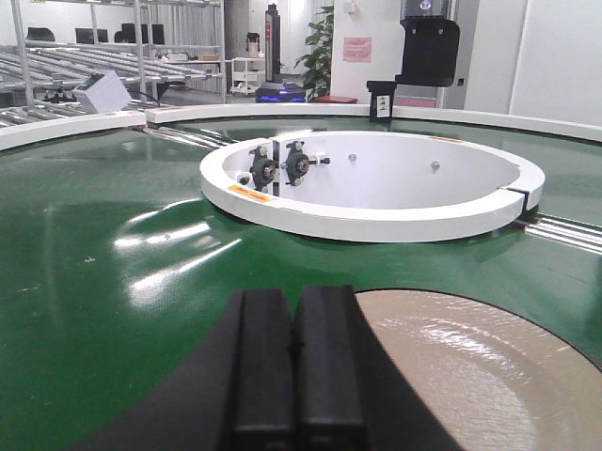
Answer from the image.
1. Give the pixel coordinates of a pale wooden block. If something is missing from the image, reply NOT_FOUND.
NOT_FOUND
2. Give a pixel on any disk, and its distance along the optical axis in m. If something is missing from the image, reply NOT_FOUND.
<471, 375>, 0.334 m
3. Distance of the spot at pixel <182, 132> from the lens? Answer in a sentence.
The spot at pixel <182, 132> appears at a camera distance of 1.246 m.
